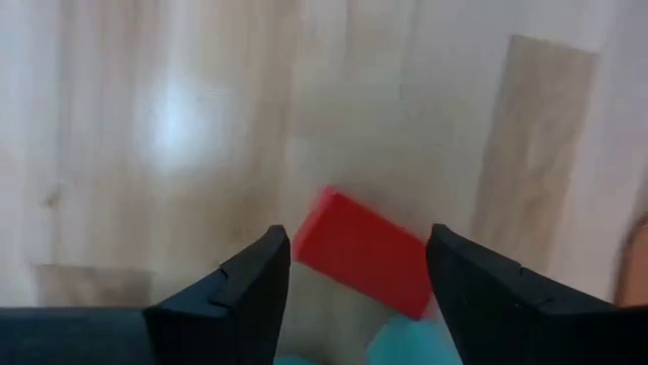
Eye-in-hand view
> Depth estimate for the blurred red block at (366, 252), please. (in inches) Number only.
4.9
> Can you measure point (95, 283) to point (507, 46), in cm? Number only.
18.9
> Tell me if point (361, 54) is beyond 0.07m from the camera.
yes
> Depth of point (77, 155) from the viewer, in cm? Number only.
11.3
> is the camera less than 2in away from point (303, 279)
no
